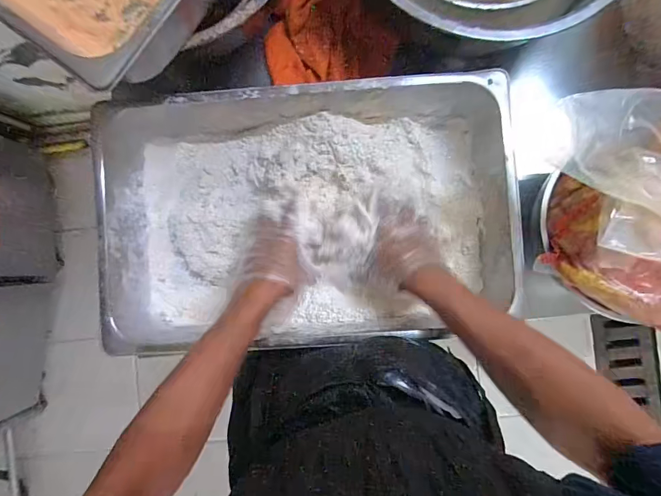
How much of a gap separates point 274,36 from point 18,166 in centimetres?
100.2

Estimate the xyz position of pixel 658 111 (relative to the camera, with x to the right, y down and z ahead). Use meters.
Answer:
(0.326, -0.136, 0.401)

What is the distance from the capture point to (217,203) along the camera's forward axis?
58.0cm

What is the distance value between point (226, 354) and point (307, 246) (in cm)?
20.0

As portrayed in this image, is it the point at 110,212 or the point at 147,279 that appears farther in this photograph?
the point at 147,279

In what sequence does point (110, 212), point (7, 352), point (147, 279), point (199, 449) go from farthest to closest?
1. point (7, 352)
2. point (147, 279)
3. point (110, 212)
4. point (199, 449)

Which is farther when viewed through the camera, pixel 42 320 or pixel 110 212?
pixel 42 320

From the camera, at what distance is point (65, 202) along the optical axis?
129.9 cm

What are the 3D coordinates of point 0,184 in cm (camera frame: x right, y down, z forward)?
(-90.6, -17.5, 104.0)

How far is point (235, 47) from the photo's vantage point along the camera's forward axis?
56.0 cm

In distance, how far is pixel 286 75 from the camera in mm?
582

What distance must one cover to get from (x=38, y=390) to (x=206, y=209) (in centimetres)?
113.8

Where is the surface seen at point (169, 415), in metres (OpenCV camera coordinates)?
(-0.148, 0.154, 0.352)

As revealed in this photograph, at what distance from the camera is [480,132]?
532 millimetres

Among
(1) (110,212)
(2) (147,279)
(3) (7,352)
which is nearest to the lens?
(1) (110,212)

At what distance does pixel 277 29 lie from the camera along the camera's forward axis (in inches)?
22.10

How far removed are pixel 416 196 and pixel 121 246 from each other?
409mm

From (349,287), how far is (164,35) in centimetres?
37.0

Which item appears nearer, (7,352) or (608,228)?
(608,228)

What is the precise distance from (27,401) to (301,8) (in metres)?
1.391

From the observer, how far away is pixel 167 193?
1.894 feet

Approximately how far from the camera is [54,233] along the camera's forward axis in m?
1.236

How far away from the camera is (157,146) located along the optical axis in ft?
1.861
